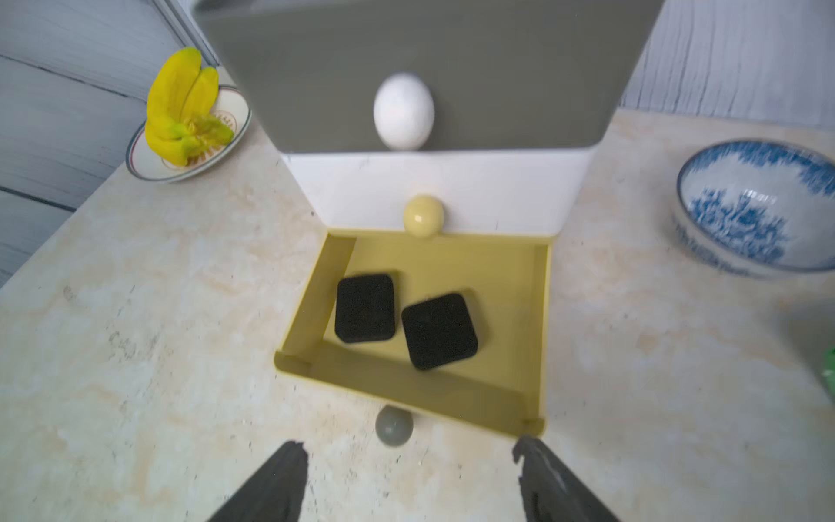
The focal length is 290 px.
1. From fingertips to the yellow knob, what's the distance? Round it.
13 cm.
